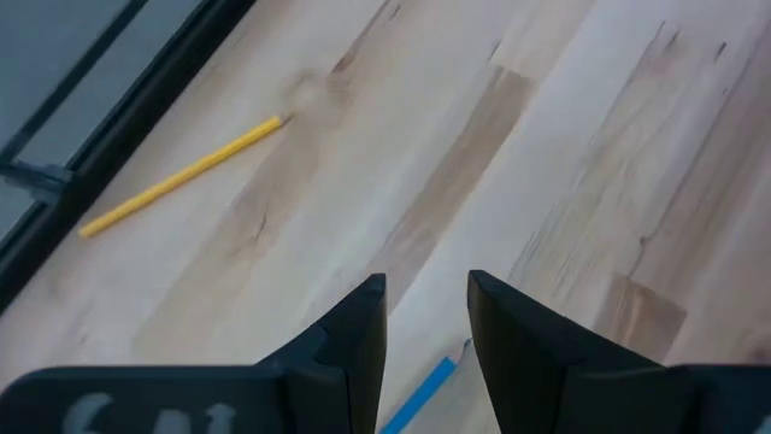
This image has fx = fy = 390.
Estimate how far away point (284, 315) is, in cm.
23.5
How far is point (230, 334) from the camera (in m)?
0.24
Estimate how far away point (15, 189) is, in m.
0.25
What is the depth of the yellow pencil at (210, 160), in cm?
26.8
